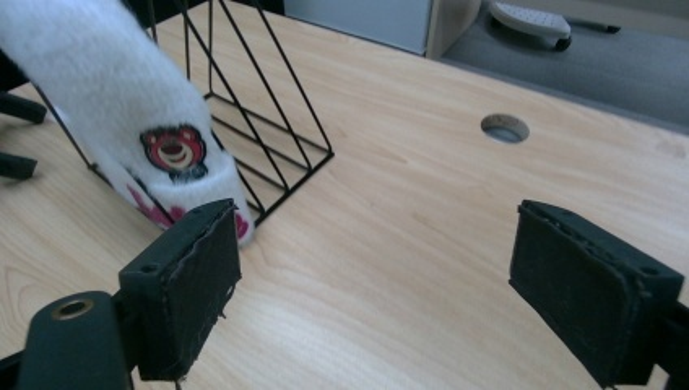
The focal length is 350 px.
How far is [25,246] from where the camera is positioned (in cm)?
29.4

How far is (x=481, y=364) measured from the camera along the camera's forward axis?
224 mm

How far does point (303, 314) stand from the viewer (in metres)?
0.25

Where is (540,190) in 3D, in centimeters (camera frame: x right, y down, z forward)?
(17.7, -0.4, 31.5)

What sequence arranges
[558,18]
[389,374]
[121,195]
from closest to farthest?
[389,374]
[121,195]
[558,18]

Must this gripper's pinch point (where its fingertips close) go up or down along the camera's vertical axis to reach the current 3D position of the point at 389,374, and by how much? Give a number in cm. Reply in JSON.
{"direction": "down", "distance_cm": 10.5}

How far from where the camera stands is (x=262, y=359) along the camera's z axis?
0.23 m

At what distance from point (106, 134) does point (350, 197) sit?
18.7cm

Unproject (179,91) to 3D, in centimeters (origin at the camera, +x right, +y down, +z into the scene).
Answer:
(-9.7, -6.2, 20.8)

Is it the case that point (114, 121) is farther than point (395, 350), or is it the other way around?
point (395, 350)

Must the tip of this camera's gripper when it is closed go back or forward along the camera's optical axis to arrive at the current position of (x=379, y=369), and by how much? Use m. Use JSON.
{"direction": "forward", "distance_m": 0.112}

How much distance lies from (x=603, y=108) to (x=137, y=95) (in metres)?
1.59

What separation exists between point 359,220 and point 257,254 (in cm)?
8.9

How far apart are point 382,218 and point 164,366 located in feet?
0.81

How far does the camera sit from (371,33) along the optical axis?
1.56 m

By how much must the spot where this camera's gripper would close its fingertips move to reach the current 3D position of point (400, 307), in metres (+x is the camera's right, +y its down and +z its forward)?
(0.032, 0.071, 0.137)

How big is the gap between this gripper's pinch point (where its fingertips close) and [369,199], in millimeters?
203

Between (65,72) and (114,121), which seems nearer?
(65,72)

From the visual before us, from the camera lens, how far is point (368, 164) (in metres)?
0.34

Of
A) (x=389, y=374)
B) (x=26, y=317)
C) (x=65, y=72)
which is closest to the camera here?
(x=65, y=72)

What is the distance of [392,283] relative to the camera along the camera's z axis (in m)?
0.26

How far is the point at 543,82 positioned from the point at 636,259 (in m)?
1.65

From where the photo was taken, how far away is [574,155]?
1.123 ft

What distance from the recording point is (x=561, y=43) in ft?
5.17

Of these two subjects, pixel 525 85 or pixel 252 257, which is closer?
pixel 252 257

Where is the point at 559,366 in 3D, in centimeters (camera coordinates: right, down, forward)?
(13.7, 10.8, 22.1)

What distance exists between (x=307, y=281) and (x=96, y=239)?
0.19 m
